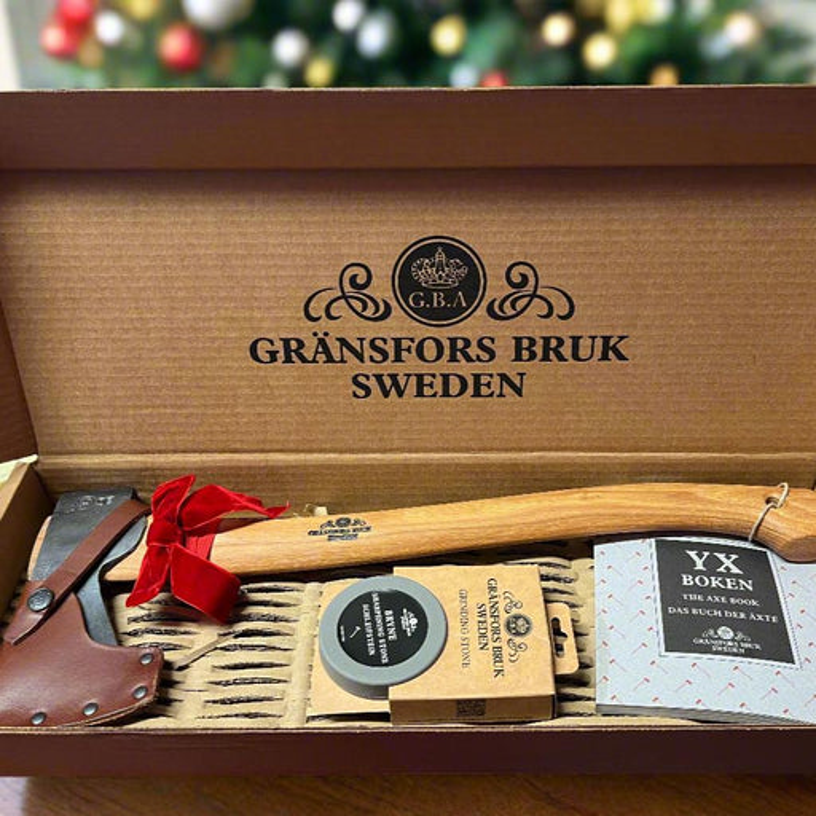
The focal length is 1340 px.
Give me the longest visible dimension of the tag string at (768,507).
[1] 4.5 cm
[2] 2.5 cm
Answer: [1] 4.5 cm
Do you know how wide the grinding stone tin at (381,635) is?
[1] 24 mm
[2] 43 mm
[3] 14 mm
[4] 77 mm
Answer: [4] 77 mm
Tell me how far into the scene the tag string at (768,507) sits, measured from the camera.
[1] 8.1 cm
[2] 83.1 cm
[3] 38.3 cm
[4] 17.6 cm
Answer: [2] 83.1 cm
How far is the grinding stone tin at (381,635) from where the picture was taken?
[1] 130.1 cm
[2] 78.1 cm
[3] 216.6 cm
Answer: [2] 78.1 cm
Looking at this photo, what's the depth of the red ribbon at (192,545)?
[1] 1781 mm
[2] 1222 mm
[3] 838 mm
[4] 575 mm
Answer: [3] 838 mm
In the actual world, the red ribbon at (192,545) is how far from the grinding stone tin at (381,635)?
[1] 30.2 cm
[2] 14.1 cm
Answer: [2] 14.1 cm
